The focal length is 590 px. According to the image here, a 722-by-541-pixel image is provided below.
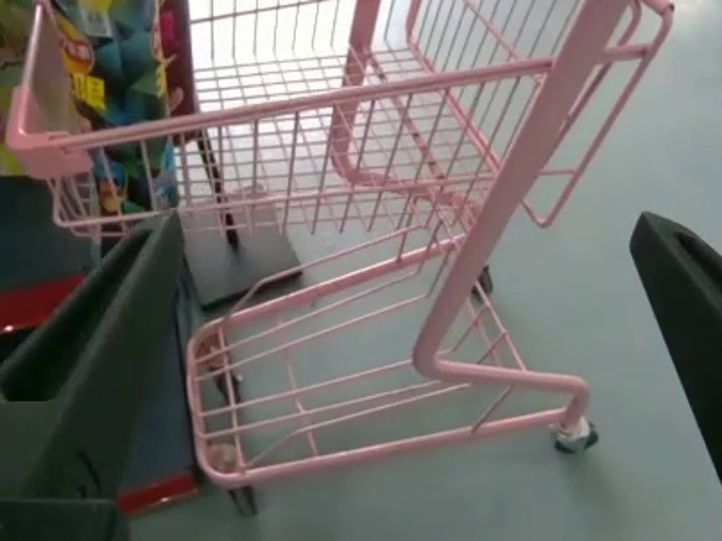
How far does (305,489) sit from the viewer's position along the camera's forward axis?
98.0cm

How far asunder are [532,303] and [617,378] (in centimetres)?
21.6

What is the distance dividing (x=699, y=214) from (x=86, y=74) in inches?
55.54

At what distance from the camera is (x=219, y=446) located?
0.89 meters

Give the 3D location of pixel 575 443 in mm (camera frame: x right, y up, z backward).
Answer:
(371, -299, -1021)

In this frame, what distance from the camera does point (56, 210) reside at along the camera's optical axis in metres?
0.43

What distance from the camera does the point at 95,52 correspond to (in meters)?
0.37

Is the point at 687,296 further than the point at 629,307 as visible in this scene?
No

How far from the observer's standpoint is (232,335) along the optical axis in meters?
1.09

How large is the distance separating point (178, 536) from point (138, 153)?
0.72 metres

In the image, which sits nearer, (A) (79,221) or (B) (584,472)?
(A) (79,221)

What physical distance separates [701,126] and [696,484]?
39.54 inches

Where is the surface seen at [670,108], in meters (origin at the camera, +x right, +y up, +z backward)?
(0.866, 0.453, -1.619)

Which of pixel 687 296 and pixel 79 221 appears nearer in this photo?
pixel 687 296

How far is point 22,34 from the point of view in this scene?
60.7 cm

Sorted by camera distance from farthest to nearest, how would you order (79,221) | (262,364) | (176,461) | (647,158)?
(647,158) → (262,364) → (176,461) → (79,221)

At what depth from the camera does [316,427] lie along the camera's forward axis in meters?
1.03

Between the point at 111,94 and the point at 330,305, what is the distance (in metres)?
0.82

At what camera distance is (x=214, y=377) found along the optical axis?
1.02 metres

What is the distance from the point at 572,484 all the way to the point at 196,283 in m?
0.78

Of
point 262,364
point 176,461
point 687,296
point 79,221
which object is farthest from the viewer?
point 262,364

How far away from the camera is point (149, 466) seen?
0.86m

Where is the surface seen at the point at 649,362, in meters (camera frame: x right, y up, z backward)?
(0.566, -0.181, -1.154)
